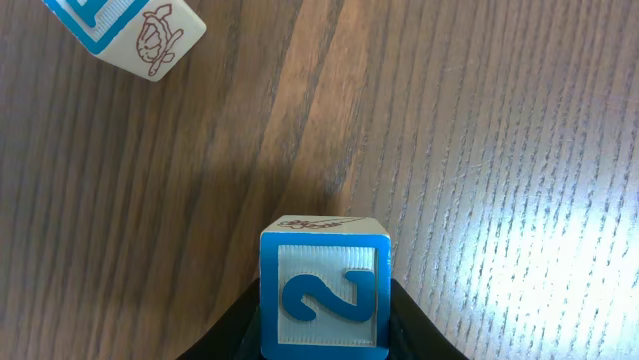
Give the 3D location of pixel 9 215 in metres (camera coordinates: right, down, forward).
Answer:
(-0.129, 0.014, 0.132)

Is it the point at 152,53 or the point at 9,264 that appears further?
the point at 9,264

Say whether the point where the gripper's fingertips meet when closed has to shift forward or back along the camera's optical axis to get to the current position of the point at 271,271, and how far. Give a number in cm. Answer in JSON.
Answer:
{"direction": "back", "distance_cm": 2.3}

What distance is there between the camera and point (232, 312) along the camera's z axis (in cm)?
7.1

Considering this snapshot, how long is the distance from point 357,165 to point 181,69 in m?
0.08

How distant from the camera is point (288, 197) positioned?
0.399 feet

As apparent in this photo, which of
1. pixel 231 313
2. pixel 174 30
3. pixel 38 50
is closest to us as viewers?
pixel 231 313

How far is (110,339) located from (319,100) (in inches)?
5.01

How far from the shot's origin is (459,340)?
11.8 centimetres

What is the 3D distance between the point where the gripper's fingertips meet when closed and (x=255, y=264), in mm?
38

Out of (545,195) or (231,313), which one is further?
(545,195)

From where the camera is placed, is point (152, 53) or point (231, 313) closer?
point (231, 313)

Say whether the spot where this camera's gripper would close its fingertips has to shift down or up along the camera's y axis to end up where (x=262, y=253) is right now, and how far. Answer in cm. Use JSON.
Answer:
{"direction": "up", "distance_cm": 1.7}

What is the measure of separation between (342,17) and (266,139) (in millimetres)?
53

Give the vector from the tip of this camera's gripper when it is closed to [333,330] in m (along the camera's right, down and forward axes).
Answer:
(0.004, 0.000, -0.023)

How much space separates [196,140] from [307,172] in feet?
0.15

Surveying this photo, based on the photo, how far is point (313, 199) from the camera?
0.12 meters

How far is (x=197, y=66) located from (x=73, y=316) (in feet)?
0.37

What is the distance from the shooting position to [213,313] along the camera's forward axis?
126mm

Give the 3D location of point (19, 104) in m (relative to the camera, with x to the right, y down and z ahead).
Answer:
(-0.123, -0.031, 0.130)

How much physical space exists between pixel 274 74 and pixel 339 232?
2.86 inches

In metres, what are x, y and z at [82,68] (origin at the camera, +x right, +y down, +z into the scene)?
(-0.095, -0.044, 0.127)

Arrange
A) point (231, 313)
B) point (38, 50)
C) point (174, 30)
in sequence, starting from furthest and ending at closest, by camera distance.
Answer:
1. point (38, 50)
2. point (174, 30)
3. point (231, 313)

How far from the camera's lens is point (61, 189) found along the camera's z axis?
130mm

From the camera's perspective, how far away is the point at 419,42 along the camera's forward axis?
11.5 centimetres

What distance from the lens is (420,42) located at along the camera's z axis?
0.12 m

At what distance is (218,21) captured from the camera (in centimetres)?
12.2
